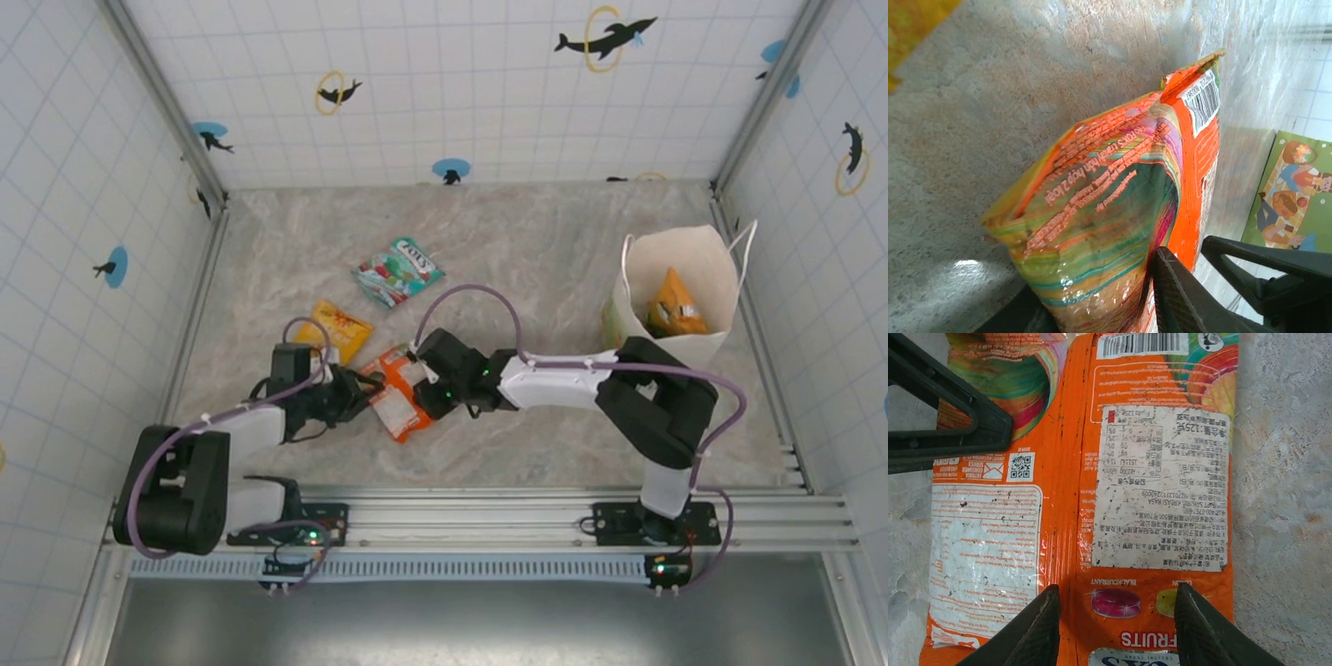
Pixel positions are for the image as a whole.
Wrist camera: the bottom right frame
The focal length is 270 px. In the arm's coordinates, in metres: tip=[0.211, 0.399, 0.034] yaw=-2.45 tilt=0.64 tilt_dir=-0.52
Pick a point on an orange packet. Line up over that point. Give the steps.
Orange packet: pixel (1152, 492)
Where the gripper would land: (1118, 598)
Offset right in the picture: about 0.012 m
Offset up in the picture: about 0.037 m
Picture right, in the arm's axes = (cos(yaw), sin(yaw)) = (cos(-2.45), sin(-2.45)) = (-0.770, -0.638)
Picture up, in the arm's axes = (-sin(yaw), cos(yaw)) = (0.638, -0.770)
Move = offset right * picture right + offset up * picture up = 0.012 * (-0.770, -0.638) + 0.037 * (0.638, -0.770) = (0.014, -0.036) m
New position = tip + move = (0.211, 0.399) + (0.014, -0.036) = (0.225, 0.363) m
Length of the move = sqrt(0.014^2 + (-0.036)^2) = 0.039 m
Lined up already (within 0.02 m)? 0.039 >= 0.02, so no
